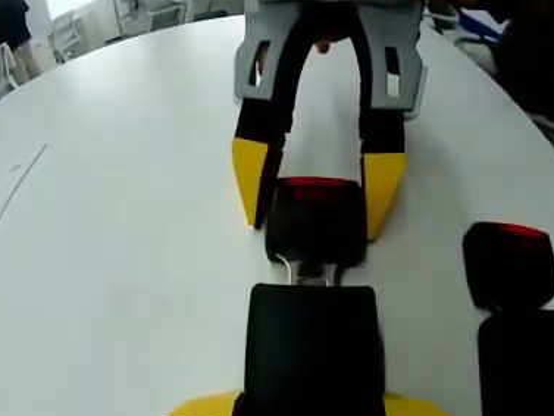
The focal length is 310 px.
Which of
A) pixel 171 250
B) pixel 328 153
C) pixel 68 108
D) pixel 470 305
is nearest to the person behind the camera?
pixel 470 305

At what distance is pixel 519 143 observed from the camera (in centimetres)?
22.3

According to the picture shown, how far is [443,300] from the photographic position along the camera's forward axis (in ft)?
0.445

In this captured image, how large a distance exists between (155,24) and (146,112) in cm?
189.2

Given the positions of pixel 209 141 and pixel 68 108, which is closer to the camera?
pixel 209 141

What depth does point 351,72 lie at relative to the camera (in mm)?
312

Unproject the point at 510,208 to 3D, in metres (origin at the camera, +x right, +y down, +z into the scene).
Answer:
(0.162, -0.005, 0.172)

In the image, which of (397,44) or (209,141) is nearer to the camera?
(397,44)

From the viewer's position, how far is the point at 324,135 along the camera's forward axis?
231mm

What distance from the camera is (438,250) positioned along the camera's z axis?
15.5 centimetres

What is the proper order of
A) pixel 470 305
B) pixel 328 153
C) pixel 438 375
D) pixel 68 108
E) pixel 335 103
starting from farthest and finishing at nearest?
1. pixel 68 108
2. pixel 335 103
3. pixel 328 153
4. pixel 470 305
5. pixel 438 375

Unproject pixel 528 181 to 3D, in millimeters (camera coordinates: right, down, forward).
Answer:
(200, -28, 189)

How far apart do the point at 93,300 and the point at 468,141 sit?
0.298 m

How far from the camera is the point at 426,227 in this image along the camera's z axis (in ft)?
0.548

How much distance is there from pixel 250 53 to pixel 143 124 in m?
0.168

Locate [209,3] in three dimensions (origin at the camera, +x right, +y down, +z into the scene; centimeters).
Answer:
(-52.8, -153.5, 191.3)

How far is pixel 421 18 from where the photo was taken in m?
0.137

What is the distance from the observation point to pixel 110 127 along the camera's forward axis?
0.282 meters

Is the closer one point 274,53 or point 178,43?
point 274,53

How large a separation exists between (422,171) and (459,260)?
7.4 centimetres

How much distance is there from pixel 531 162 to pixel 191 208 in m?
0.281

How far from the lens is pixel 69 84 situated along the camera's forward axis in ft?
1.424

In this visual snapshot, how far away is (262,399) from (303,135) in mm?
188
